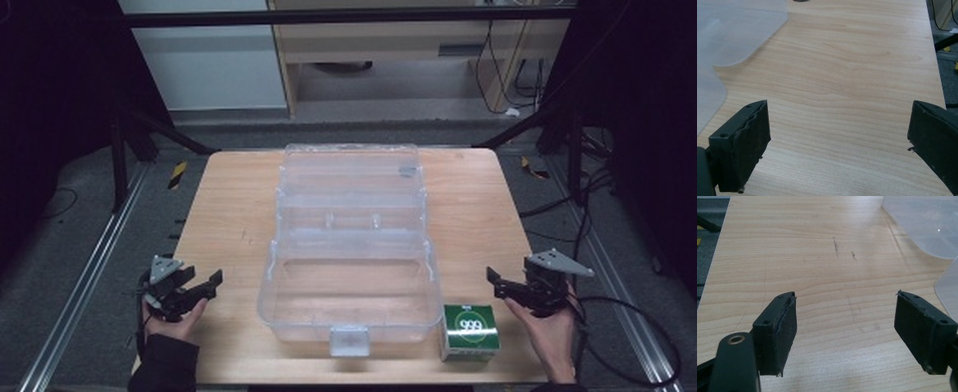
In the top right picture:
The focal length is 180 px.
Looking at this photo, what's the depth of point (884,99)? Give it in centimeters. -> 20.7
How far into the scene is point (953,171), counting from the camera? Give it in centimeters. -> 6.9
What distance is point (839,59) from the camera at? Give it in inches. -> 10.0
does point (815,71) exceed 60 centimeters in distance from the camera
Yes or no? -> no
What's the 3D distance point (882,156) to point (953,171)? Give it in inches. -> 3.9
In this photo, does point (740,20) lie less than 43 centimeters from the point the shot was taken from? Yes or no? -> yes
